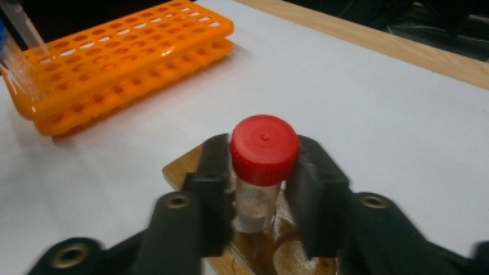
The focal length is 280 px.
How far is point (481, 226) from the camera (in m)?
0.192
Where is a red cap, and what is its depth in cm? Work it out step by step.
Position in the image: (264, 144)
Opposite edges: (264, 115), (264, 185)
Apparent span = 185 − 115 = 70 px
Actual span ≈ 2.0 cm
Depth = focal length × actual span / apparent span = 280 × 2.0 / 70 = 8.0 cm
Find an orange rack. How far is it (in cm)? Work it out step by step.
Position in the image: (106, 64)
Opposite edges: (15, 106), (213, 12)
Apparent span = √((213 − 15)² + (106 − 12)²) = 219 px
Actual span ≈ 24.0 cm
Depth = focal length × actual span / apparent span = 280 × 24.0 / 219 = 30.7 cm
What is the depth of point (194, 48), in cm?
31.5
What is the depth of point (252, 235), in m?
0.107
